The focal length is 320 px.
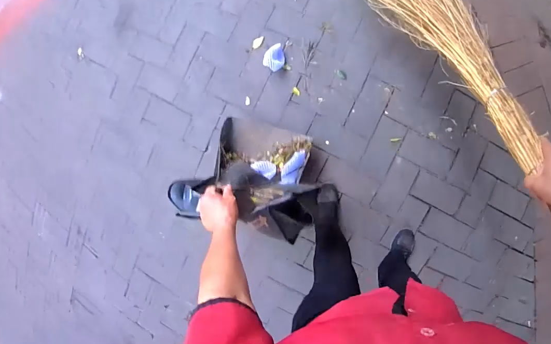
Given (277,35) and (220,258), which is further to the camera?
(277,35)

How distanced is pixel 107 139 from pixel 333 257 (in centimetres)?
127.2

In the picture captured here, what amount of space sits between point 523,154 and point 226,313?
524 mm

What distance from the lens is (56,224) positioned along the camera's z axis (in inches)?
64.10

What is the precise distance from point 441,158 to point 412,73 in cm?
36.6

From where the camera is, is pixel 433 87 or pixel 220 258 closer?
pixel 220 258

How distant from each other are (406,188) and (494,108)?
29.19 inches

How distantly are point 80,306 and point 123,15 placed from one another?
177.2 cm

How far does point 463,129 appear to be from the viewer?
1138mm

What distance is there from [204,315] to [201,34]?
1.25 m

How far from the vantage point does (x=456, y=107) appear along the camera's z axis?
1.14 meters

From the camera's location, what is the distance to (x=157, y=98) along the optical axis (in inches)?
53.64

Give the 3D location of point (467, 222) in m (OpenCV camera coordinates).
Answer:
(0.822, 0.239, 1.192)

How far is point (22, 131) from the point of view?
1649mm

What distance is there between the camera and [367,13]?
116.6 centimetres

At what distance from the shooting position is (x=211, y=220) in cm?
61.9

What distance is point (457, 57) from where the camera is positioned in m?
0.58

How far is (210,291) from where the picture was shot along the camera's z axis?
0.44 meters

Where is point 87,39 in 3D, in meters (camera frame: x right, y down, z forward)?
(-1.040, -0.704, 1.428)

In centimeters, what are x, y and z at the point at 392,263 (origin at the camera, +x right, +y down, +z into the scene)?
(45.0, 36.7, 115.5)
